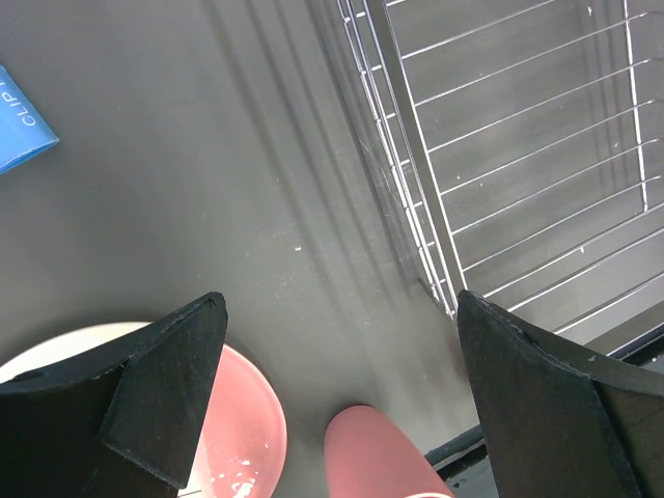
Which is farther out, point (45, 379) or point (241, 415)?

Point (241, 415).

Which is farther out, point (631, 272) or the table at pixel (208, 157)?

Point (631, 272).

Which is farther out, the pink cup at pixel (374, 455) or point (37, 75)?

The pink cup at pixel (374, 455).

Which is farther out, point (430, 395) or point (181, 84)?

Point (430, 395).

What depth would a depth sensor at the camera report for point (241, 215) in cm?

~26.5 centimetres.

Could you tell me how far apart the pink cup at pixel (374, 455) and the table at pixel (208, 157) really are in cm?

~22.0 centimetres.

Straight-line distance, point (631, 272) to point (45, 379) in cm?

~44.6 centimetres.

